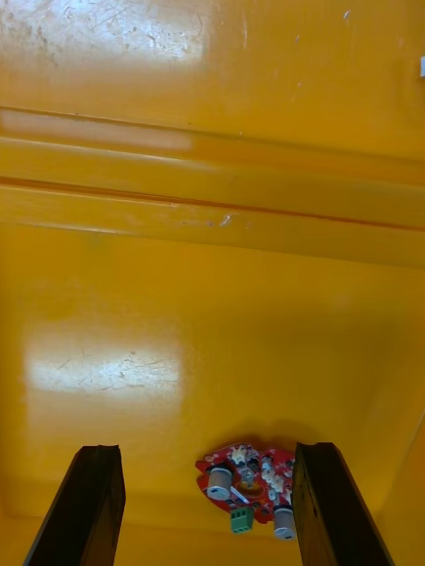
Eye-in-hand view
> Estimate the true distance between pixel column 25, row 313 and pixel column 147, row 402. Give it in cm.
9.7
> Pixel column 25, row 313 further away than the circuit board seen at column 247, row 479?
no
> Along the viewing direction, how far away is pixel column 257, row 508? Give it in cm.
29.4
> Along the viewing direction, how far away is pixel column 198, row 337? Give it in cm.
23.8
> Need to know the nearer one: pixel column 233, row 453 or pixel column 124, row 193.
pixel column 124, row 193
> Give me the depth of pixel column 49, row 125. Give it in cm.
17.7
